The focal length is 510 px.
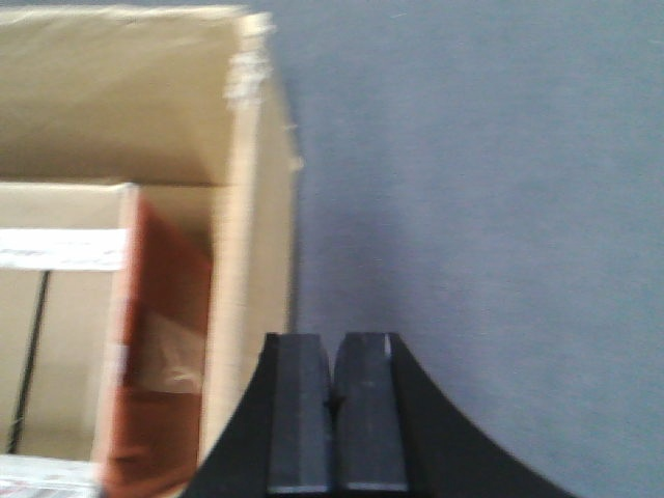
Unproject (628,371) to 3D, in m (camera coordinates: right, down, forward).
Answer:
(0.211, 0.098, 0.369)

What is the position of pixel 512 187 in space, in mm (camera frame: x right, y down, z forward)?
(146, -37, 417)

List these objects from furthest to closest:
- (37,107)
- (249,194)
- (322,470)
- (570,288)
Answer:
1. (570,288)
2. (37,107)
3. (249,194)
4. (322,470)

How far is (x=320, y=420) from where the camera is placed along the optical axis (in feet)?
0.274

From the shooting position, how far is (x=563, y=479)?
1.130ft

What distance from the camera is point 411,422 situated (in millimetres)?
79

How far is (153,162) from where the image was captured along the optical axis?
0.376 m

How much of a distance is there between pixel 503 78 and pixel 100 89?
0.327 m

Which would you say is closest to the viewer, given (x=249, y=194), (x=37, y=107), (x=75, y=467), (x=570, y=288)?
(x=249, y=194)

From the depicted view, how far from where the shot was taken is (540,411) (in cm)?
35.9

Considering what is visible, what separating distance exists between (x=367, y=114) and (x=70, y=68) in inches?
9.32

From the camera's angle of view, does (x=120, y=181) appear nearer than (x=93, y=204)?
No

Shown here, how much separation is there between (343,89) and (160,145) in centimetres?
17.6

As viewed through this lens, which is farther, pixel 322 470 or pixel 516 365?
pixel 516 365

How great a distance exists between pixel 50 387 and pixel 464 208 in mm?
329

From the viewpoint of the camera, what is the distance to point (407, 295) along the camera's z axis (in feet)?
1.271

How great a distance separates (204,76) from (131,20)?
4.8 centimetres

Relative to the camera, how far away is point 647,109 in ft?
1.440

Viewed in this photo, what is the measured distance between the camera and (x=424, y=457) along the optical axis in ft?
0.230

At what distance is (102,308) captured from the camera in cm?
37.1

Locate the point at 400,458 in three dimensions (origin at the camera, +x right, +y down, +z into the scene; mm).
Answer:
(11, 34, 78)

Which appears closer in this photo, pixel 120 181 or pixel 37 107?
pixel 37 107

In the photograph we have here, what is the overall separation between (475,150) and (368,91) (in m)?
0.106
